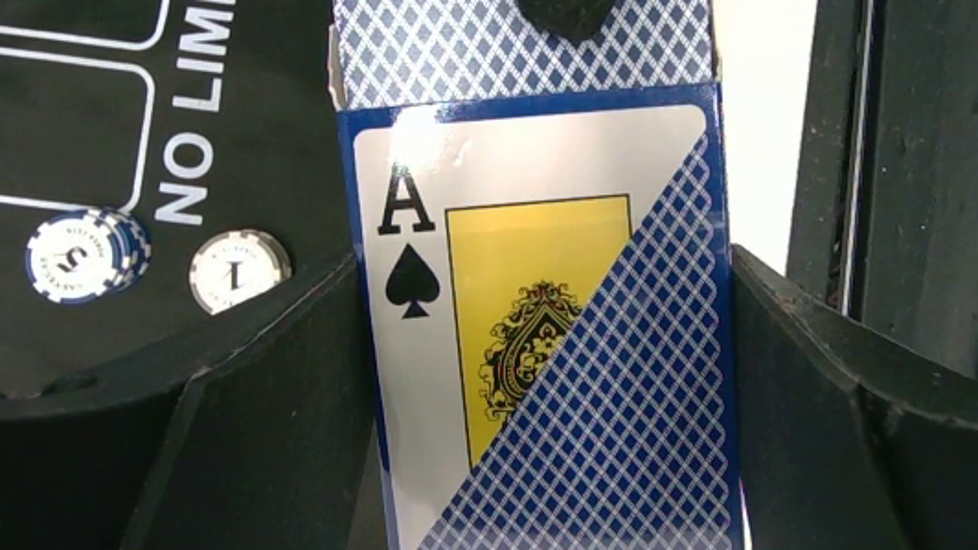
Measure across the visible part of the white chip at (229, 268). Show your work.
Physical size: about 4.2 cm
Edges: (191, 286), (278, 246)
Apparent size = sqrt((278 - 191)^2 + (286 - 246)^2) = 96 px
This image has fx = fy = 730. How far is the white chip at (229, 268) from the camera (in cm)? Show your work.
Distance from the camera = focal length * physical size / apparent size = 730 * 4.2 / 96 = 31.9 cm
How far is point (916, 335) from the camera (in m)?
0.36
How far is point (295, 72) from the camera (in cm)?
34.3
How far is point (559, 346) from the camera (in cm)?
12.4
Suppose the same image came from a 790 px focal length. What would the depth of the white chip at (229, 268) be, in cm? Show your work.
Distance from the camera = focal length * physical size / apparent size = 790 * 4.2 / 96 = 34.6 cm
